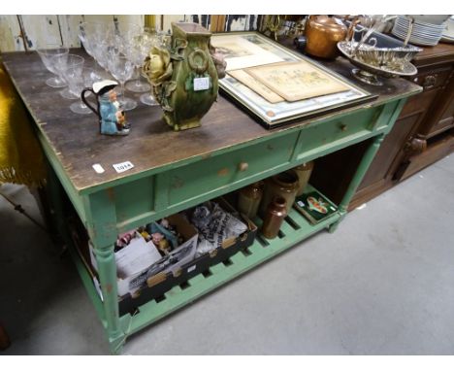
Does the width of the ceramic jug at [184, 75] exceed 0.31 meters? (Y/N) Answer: N.
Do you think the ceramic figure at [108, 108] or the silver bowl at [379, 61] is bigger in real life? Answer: The silver bowl.
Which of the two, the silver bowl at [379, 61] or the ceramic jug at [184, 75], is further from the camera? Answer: The silver bowl.
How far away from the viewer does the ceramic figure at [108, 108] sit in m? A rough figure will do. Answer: About 1.1 meters.
